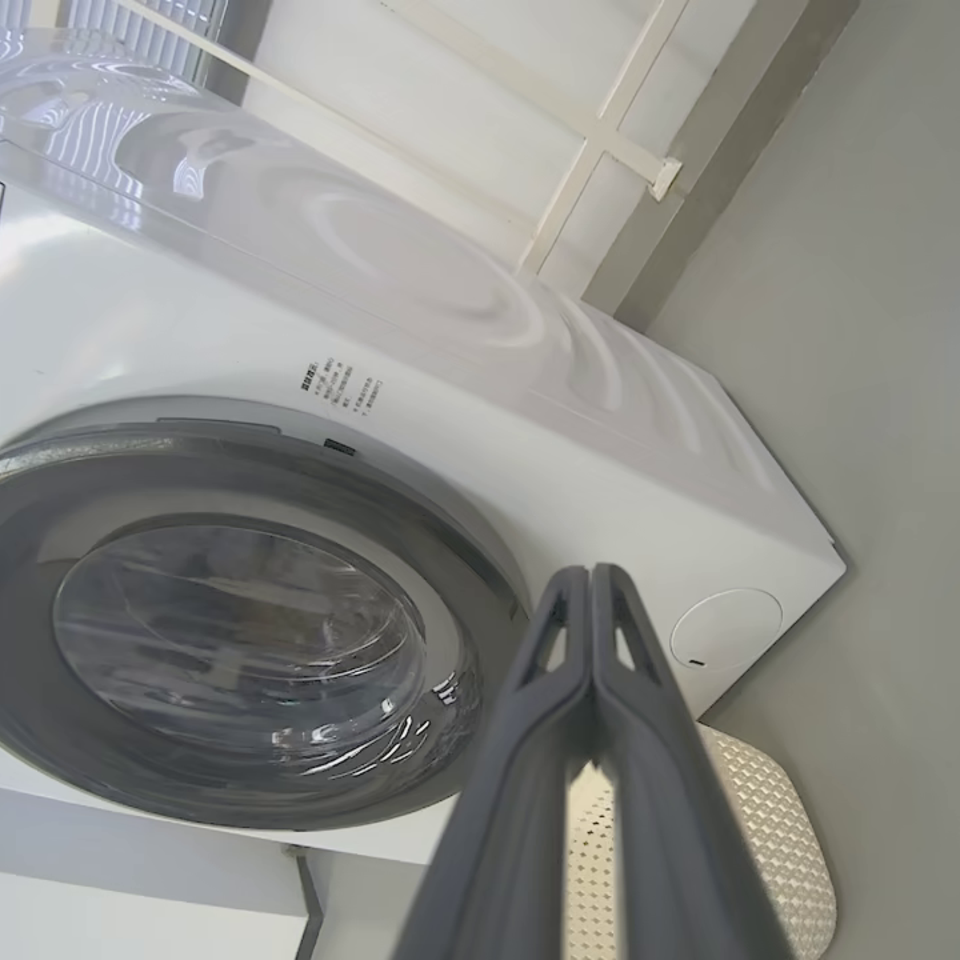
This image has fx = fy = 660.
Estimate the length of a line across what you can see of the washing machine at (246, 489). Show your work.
Physical size ≈ 62.9 cm
Edge pixels: (185, 820), (310, 150)
Apparent size = √((310 − 185)² + (820 − 150)²) = 682 px
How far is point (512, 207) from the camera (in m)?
1.071
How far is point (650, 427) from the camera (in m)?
0.549
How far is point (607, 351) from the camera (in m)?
0.660
